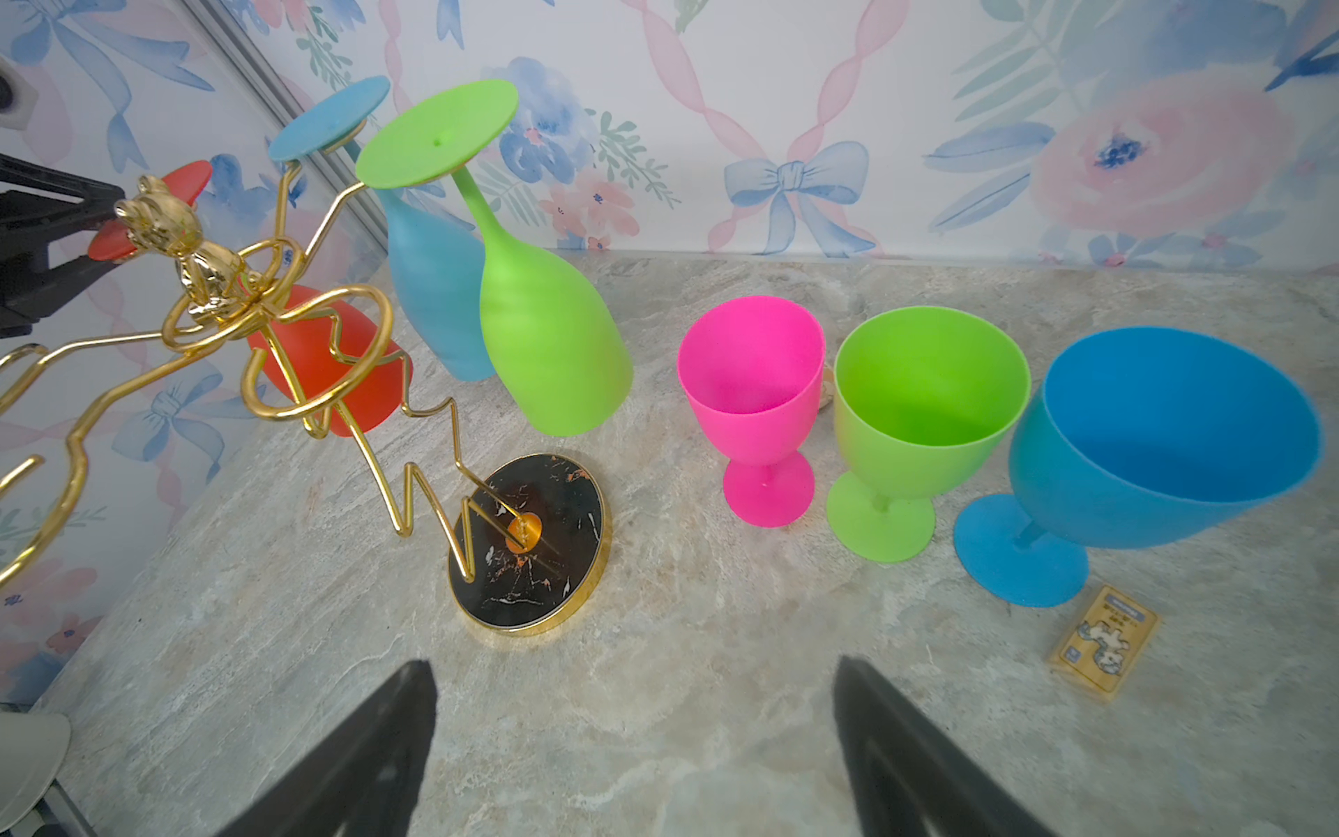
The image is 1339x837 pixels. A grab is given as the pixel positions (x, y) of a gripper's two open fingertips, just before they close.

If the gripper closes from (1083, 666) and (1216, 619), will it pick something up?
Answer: No

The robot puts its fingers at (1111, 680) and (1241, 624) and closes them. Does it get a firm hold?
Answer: No

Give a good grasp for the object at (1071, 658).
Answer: [[1050, 611], [1151, 679]]

